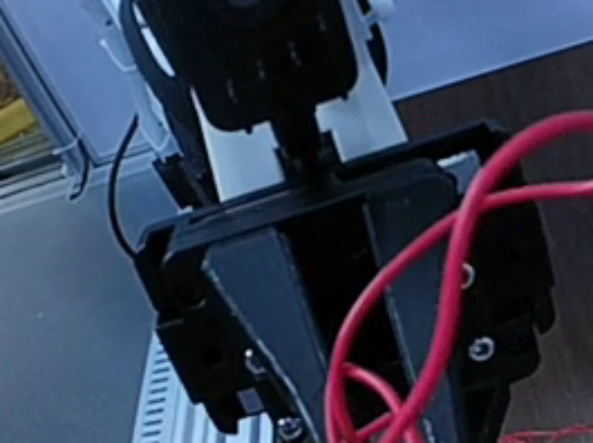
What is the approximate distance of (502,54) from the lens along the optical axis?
84.0cm

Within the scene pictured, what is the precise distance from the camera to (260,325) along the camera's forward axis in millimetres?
156

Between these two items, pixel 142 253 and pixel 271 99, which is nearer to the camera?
pixel 271 99

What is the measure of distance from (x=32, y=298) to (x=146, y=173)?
21.0cm

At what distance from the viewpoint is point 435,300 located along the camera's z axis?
14.7 cm

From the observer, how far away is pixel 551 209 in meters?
0.621

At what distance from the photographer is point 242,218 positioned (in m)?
0.182

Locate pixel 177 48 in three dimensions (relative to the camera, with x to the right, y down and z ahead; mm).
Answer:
(-24, -34, 148)

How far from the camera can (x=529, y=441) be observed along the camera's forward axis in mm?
482

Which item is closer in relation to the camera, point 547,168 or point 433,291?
point 433,291

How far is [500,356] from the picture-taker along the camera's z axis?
191 mm

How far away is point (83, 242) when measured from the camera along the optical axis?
2.828 feet

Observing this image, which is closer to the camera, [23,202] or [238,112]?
[238,112]

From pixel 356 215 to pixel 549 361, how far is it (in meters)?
0.394

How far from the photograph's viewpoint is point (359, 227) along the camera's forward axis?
0.582 ft

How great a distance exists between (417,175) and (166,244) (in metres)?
0.066

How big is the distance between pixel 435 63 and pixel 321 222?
0.717 metres

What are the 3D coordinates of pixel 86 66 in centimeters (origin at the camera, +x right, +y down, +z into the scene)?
(-25.7, -18.0, 88.5)

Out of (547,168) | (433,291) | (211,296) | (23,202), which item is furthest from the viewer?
(23,202)

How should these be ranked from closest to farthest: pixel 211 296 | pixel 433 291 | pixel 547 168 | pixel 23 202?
1. pixel 433 291
2. pixel 211 296
3. pixel 547 168
4. pixel 23 202

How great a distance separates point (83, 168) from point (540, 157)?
1.910ft

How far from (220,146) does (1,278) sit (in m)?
0.768

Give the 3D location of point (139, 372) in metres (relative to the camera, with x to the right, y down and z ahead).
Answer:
(-0.142, 0.138, 0.675)
